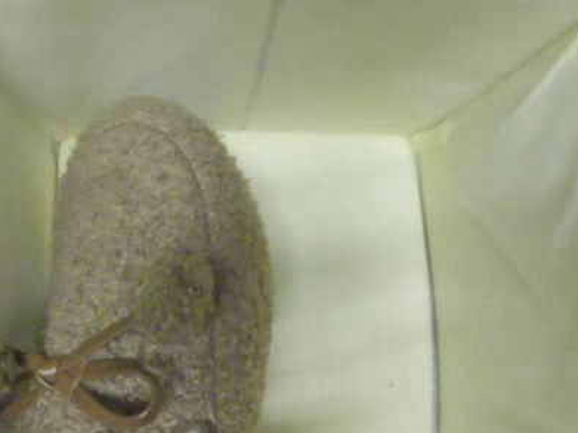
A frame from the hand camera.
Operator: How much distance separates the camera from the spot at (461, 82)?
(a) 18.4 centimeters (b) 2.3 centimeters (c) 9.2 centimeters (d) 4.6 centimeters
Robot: a
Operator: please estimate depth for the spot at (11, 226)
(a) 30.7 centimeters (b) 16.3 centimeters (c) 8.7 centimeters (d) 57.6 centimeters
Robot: b
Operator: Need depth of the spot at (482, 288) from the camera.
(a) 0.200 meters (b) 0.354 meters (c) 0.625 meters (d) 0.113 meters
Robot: a
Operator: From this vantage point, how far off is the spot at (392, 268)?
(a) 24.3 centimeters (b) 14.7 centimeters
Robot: a
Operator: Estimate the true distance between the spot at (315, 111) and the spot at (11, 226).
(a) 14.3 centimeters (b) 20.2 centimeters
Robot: a
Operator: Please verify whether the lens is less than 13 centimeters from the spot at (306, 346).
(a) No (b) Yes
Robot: a
